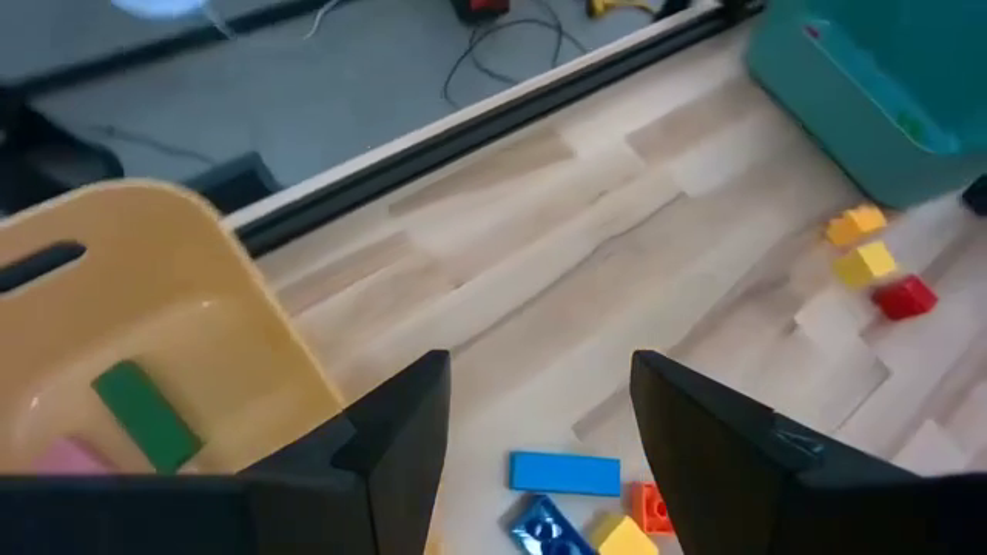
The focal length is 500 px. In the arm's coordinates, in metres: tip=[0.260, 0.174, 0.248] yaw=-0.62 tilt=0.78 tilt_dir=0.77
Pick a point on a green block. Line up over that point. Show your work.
Green block: pixel (134, 401)
Going straight down, the gripper lands at: (446, 460)
Gap right in the image ~ -0.196 m
Gap up in the image ~ 0.028 m
Image right, in the arm's axes = (cos(yaw), sin(yaw)) = (cos(-0.62), sin(-0.62)) = (0.814, -0.581)
Image up, in the arm's axes = (-sin(yaw), cos(yaw)) = (0.581, 0.814)
Move = gap right * image right + gap up * image up = -0.196 * (0.814, -0.581) + 0.028 * (0.581, 0.814) = (-0.143, 0.137) m
Goal = tip + move = (0.260, 0.174) + (-0.143, 0.137) = (0.117, 0.311) m
Length of the move = sqrt((-0.143)**2 + 0.137**2) = 0.198 m
Lined up to begin with (within 0.02 m)? 0.198 >= 0.02, so no
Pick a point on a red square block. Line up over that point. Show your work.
Red square block: pixel (650, 511)
Going straight down, the gripper lands at: (446, 460)
Gap right in the image ~ 0.134 m
Gap up in the image ~ -0.032 m
Image right, in the arm's axes = (cos(yaw), sin(yaw)) = (cos(-0.62), sin(-0.62)) = (0.814, -0.581)
Image up, in the arm's axes = (-sin(yaw), cos(yaw)) = (0.581, 0.814)
Move = gap right * image right + gap up * image up = 0.134 * (0.814, -0.581) + (-0.032) * (0.581, 0.814) = (0.090, -0.104) m
Goal = tip + move = (0.260, 0.174) + (0.090, -0.104) = (0.350, 0.070) m
Length of the move = sqrt(0.090**2 + (-0.104)**2) = 0.138 m
Lined up to begin with (within 0.02 m)? 0.138 >= 0.02, so no
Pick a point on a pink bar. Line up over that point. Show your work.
Pink bar: pixel (70, 457)
Going straight down, the gripper lands at: (446, 460)
Gap right in the image ~ -0.223 m
Gap up in the image ~ -0.004 m
Image right, in the arm's axes = (cos(yaw), sin(yaw)) = (cos(-0.62), sin(-0.62)) = (0.814, -0.581)
Image up, in the arm's axes = (-sin(yaw), cos(yaw)) = (0.581, 0.814)
Move = gap right * image right + gap up * image up = -0.223 * (0.814, -0.581) + (-0.004) * (0.581, 0.814) = (-0.184, 0.126) m
Goal = tip + move = (0.260, 0.174) + (-0.184, 0.126) = (0.076, 0.300) m
Length of the move = sqrt((-0.184)**2 + 0.126**2) = 0.223 m
Lined up to begin with (within 0.02 m)? 0.223 >= 0.02, so no
